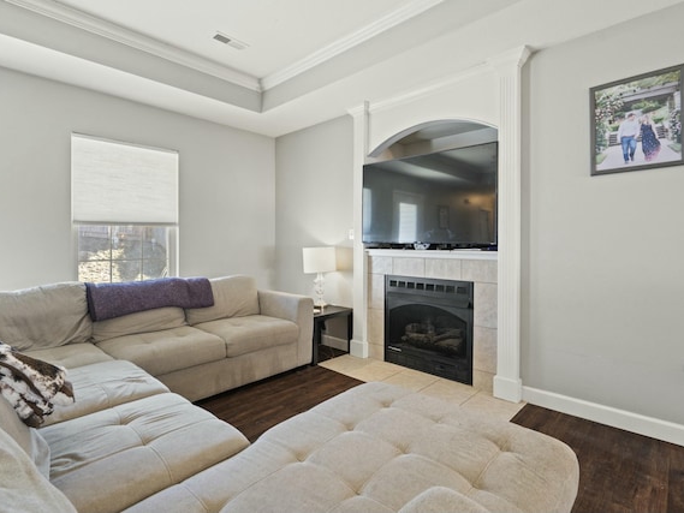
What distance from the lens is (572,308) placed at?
248cm

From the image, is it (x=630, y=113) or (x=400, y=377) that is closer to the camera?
(x=630, y=113)

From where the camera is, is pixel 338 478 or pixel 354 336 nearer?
pixel 338 478

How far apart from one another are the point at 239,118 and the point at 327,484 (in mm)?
3896

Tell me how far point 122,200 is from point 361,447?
3438 millimetres

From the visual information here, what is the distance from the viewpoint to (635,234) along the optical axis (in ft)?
7.31

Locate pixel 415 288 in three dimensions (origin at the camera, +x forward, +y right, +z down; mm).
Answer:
(3363, 668, 294)

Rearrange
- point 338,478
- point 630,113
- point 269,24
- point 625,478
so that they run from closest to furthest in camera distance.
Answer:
point 338,478 → point 625,478 → point 630,113 → point 269,24

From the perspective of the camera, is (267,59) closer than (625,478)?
No

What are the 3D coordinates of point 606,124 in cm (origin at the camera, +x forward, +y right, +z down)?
(232, 168, -84)

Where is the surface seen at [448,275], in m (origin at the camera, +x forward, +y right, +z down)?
(3.14, 0.91, 0.16)

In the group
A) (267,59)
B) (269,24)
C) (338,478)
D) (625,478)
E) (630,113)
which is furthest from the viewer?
(267,59)

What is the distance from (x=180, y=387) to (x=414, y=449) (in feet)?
6.27

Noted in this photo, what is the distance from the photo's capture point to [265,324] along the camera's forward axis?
3145 mm

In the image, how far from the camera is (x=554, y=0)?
6.84ft

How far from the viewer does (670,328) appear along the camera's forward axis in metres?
2.12

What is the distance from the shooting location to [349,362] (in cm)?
361

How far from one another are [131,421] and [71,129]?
9.57 feet

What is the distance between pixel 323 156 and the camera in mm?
4255

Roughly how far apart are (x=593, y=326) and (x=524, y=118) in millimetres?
1525

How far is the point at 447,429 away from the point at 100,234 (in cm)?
354

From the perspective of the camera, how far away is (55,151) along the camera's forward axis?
3254mm

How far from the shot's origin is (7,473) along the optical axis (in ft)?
2.39
